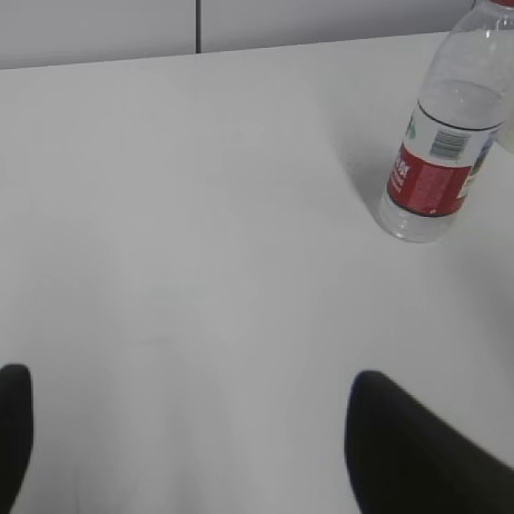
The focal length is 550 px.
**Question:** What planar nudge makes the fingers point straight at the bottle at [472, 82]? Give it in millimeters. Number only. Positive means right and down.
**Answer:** (186, -44)

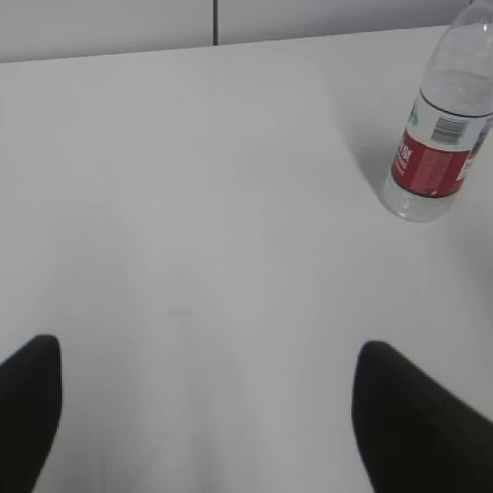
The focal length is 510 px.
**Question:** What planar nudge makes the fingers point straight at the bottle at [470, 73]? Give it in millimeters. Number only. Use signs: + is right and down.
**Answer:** (185, -44)

